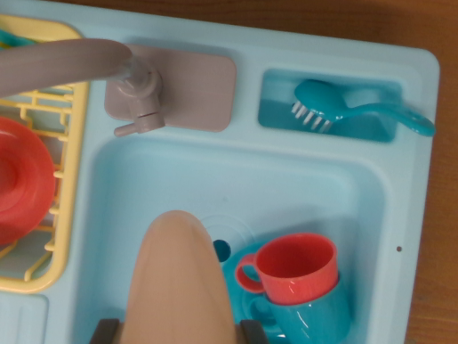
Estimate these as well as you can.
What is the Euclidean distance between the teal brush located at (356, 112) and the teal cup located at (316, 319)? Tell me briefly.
Approximately 146 mm.

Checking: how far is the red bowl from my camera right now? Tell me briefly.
Somewhere near 416 mm.

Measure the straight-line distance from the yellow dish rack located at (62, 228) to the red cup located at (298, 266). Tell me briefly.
approx 176 mm

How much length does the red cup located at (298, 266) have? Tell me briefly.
About 77 mm.

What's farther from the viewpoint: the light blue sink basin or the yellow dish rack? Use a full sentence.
The light blue sink basin is the more distant one.

